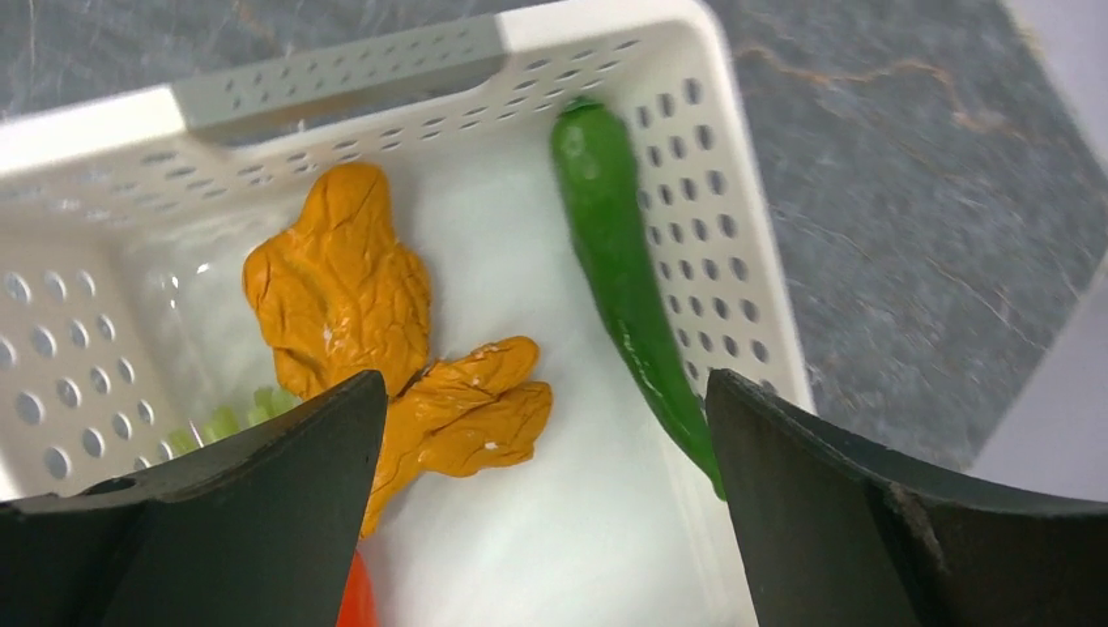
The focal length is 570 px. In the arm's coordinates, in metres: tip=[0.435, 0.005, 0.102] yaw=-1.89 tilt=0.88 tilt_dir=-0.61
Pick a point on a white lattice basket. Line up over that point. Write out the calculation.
White lattice basket: at (579, 538)
Going straight down, the gripper lands at: (489, 350)
Gap right in the image: about 0.044 m
Gap up in the image: about -0.090 m
Image right, in the arm's axes = (cos(yaw), sin(yaw)) = (cos(-1.89), sin(-1.89)) = (-0.314, -0.949)
Image up, in the arm's axes = (-sin(yaw), cos(yaw)) = (0.949, -0.314)
Move = gap right * image right + gap up * image up = 0.044 * (-0.314, -0.949) + (-0.090) * (0.949, -0.314) = (-0.099, -0.013) m
New position = tip + move = (0.435, 0.005) + (-0.099, -0.013) = (0.336, -0.008) m
Length of the move = sqrt((-0.099)^2 + (-0.013)^2) = 0.100 m
Lined up before moving (within 0.02 m)? 0.100 >= 0.02, so no
